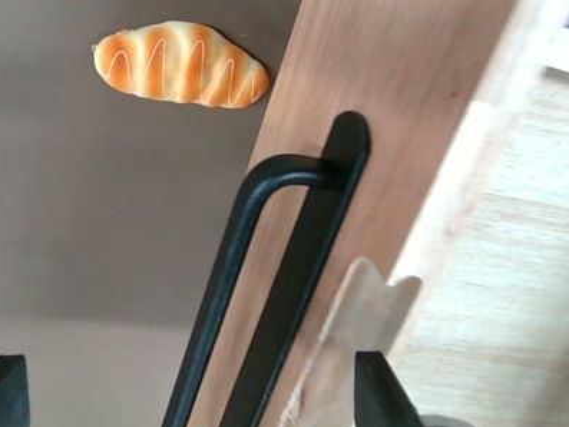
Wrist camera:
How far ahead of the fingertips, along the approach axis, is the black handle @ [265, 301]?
79 mm.
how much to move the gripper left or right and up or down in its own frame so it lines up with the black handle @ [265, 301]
29 mm right, then 25 mm down.
